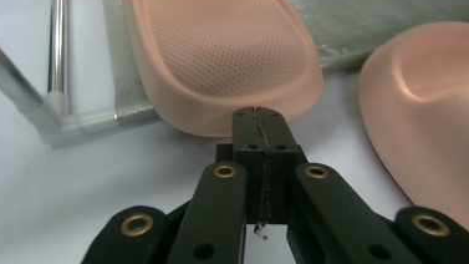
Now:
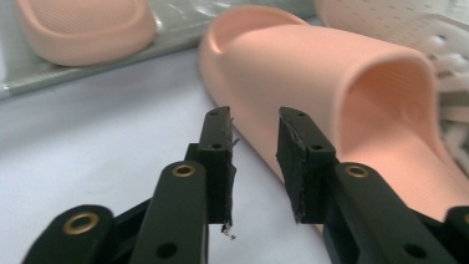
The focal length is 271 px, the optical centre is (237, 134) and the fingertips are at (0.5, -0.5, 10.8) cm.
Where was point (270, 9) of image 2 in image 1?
out of view
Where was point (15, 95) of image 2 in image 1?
[123, 125]
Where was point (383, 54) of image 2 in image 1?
out of view
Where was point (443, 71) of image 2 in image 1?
out of view
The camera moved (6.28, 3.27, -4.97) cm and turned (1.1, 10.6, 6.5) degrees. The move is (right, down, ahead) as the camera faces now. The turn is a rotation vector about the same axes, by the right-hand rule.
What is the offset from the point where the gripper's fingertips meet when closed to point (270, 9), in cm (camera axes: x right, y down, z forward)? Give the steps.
Match in image 1: out of view, so can't triangulate
Depth ≈ 20.6 cm
Right of the camera = (x - centre x) · depth / focal length = (270 - 237) · 20.6 / 271 = 2.5 cm
Down from the camera = (y - centre y) · depth / focal length = (9 - 134) · 20.6 / 271 = -9.5 cm
From the fingertips = (right, down, depth) - fingertips = (2.5, -9.5, 20.6) - (0.5, -0.5, 10.8) = (2.0, -9.0, 9.8) cm
Between the fingers? no
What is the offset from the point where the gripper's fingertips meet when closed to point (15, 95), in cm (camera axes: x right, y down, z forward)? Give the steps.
Match in image 1: (123, 125)
Lens distortion: small
Without the rotation = (123, 125) rotated by (-1.1, -10.6, -6.5) degrees = (58, 147)
Disparity in y = 147 - 95 = 52 px
Pixels from centre = 147 - 134 = 13 px
Depth = (focal length · move down - pixels from centre · move ahead) / disparity = (271 · 3.27 - 13 · (-4.97)) / 52 = (886.17 - (-64.61)) / 52 = 950.78 / 52 = 18.3 cm
Right of the camera ≈ -15.2 cm
Down from the camera ≈ -2.7 cm
From the fingertips = (right, down, depth) - fingertips = (-15.2, -2.7, 18.3) - (0.5, -0.5, 10.8) = (-15.7, -2.2, 7.5) cm
Between the fingers? no
